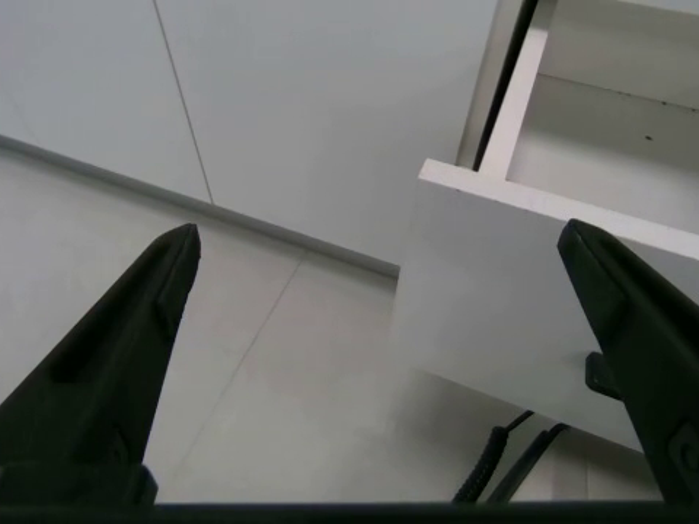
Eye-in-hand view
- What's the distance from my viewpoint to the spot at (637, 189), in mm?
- about 468 mm
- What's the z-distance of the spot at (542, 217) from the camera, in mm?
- about 217 mm
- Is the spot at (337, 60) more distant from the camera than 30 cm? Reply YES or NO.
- YES
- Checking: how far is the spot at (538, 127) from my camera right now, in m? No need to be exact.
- about 0.52 m
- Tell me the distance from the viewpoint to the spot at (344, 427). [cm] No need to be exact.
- about 63 cm
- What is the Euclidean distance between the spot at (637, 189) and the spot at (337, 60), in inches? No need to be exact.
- about 13 in
